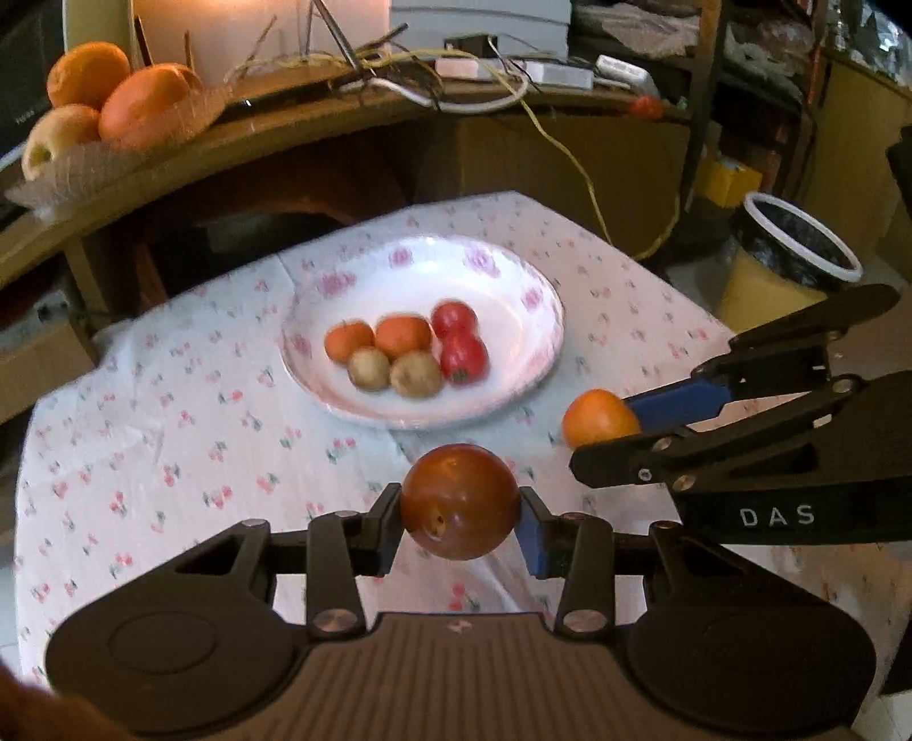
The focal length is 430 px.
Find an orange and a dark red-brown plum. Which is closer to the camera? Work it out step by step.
Orange: at (599, 419), depth ≈ 16.6 cm
Dark red-brown plum: at (459, 500), depth ≈ 12.9 cm
Depths: 12.9 < 16.6
Closer: dark red-brown plum
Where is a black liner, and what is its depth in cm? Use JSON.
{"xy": [793, 268], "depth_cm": 48.8}
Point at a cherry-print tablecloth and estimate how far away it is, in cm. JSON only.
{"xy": [171, 434], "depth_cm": 23.7}
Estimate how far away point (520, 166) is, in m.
0.452
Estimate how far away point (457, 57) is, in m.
0.508
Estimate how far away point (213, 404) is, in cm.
25.5
